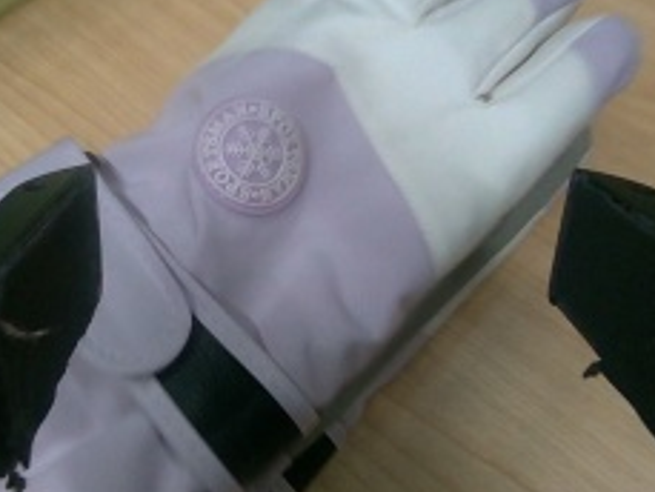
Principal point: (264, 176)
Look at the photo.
Give the glove's coordinates in the camera frame, in m, with axes x right, y down, z forward. Answer: 0.015, 0.003, 0.152
Could you estimate the x, y, z coordinates of the round snowflake badge relative to the camera? I'd like them in m, and the axes are x right, y down, z forward. Answer: -0.004, -0.009, 0.152
